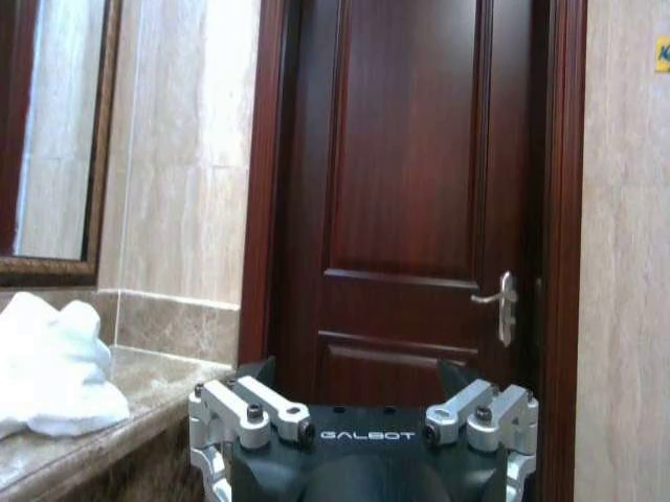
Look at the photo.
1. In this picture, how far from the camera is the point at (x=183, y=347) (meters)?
0.919 meters
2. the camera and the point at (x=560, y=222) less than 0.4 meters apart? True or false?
false
